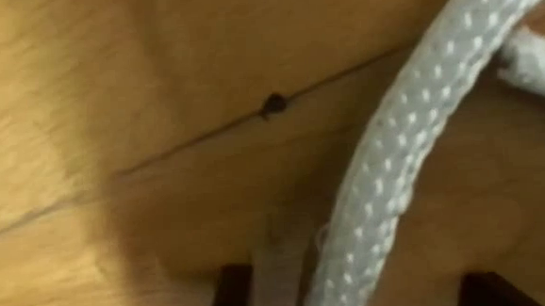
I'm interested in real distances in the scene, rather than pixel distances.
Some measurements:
[INFO] line length the spot at pixel (59,37) to the spot at pixel (108,291): 0.060 metres
[INFO] sensor-to-spot at pixel (59,37) distance: 0.149 metres
[INFO] depth reading for the spot at pixel (170,110): 0.153 metres
